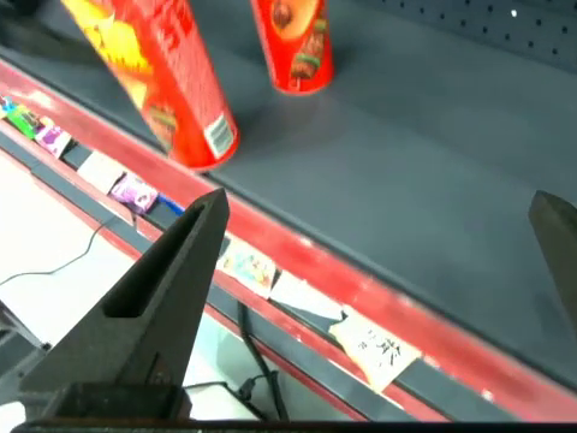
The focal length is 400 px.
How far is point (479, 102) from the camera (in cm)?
37.6
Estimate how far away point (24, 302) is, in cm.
128.2
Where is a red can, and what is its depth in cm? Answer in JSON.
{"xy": [291, 19], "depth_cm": 31.3}
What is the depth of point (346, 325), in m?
0.660
